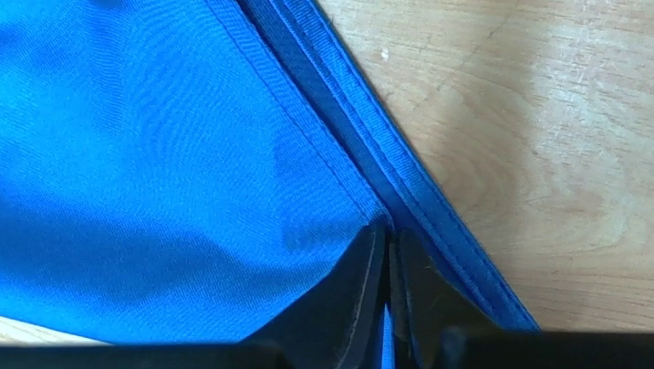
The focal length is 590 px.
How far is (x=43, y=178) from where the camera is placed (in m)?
0.167

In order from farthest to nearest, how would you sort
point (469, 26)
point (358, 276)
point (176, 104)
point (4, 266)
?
point (4, 266) → point (176, 104) → point (469, 26) → point (358, 276)

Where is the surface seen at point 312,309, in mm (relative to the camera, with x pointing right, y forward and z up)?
(-2, 93, -19)

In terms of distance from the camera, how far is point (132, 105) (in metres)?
0.153

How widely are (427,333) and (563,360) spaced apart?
0.049 meters

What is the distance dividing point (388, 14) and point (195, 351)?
110 mm

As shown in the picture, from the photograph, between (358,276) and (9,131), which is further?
(9,131)

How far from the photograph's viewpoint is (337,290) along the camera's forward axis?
10.0 centimetres

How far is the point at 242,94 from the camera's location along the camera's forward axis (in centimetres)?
14.6

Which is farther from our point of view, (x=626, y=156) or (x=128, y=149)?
(x=128, y=149)

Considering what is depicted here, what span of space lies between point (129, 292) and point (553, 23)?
135mm

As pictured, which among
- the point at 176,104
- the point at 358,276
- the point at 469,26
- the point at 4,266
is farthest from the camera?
the point at 4,266

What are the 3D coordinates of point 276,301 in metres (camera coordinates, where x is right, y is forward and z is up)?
(-0.013, 0.165, -0.032)

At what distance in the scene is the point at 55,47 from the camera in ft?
0.499

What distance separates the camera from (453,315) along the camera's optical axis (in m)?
0.088

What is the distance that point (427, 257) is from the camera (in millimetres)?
117

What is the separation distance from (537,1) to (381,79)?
0.128 ft

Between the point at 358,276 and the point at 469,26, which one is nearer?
the point at 358,276

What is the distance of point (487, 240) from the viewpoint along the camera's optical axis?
0.147 m

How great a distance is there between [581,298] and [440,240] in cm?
4.0

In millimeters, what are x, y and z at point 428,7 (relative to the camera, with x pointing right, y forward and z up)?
(23, 129, 40)

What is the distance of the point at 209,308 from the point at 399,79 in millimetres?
84

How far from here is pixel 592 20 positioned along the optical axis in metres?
0.122
